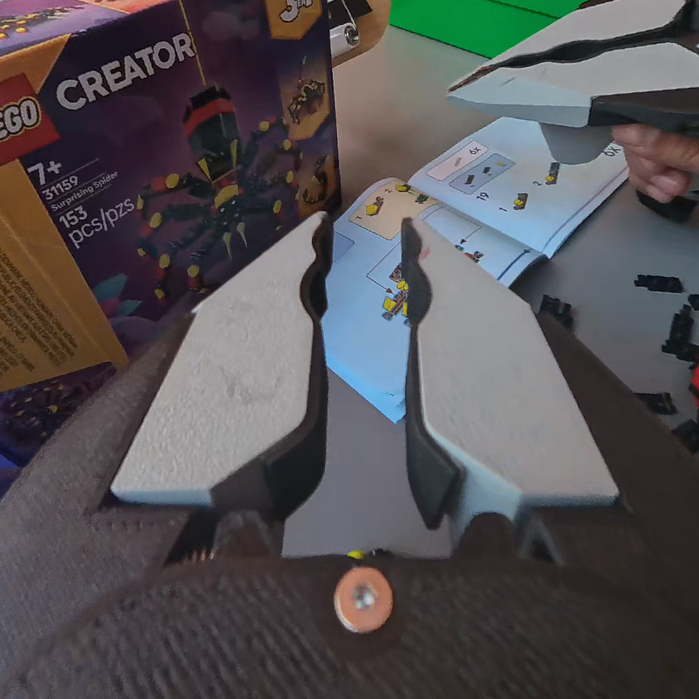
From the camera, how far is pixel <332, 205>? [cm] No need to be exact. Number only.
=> 28
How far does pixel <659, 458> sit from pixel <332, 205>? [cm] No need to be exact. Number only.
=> 24
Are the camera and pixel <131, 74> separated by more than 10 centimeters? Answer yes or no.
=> yes
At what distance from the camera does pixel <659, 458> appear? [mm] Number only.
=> 70
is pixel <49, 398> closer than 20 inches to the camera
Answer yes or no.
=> yes
